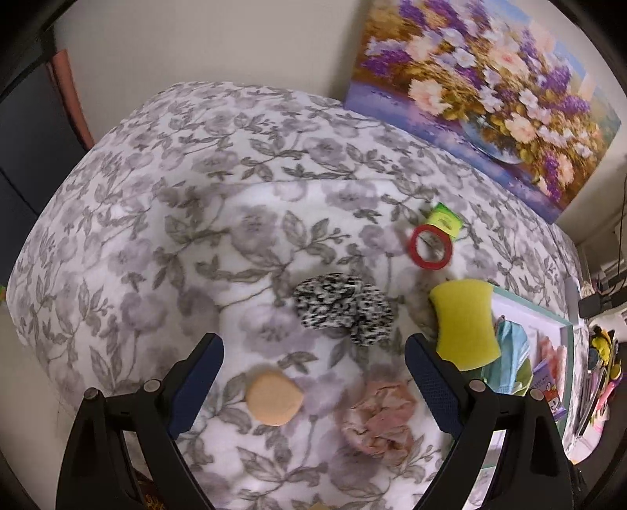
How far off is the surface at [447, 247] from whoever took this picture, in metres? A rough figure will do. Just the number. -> 0.26
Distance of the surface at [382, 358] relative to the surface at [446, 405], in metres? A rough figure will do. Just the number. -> 0.17
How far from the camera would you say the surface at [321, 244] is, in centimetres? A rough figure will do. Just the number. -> 28
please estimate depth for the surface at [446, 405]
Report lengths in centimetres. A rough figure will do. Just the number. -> 7
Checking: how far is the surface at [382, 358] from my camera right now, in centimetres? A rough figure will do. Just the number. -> 23
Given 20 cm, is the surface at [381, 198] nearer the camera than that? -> No.
